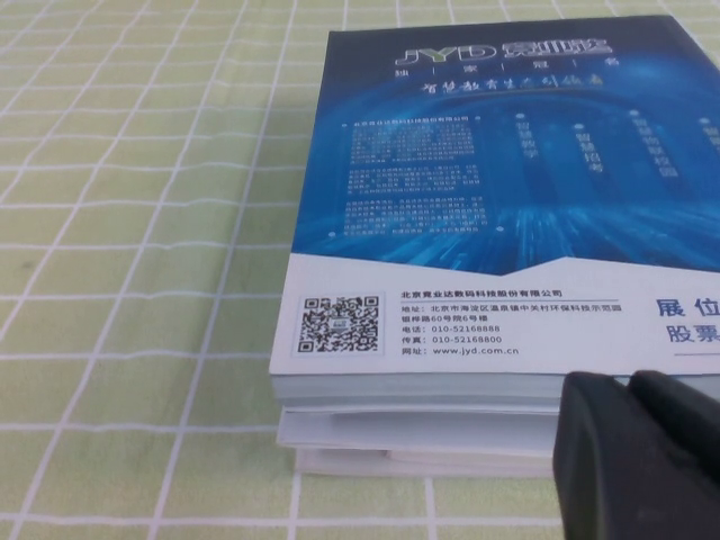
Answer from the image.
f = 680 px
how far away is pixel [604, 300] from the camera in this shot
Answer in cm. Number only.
24.0

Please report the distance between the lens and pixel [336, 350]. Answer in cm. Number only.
23.1

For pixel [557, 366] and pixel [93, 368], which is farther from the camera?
pixel [93, 368]

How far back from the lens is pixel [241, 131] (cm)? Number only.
47.9

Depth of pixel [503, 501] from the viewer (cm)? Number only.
25.0

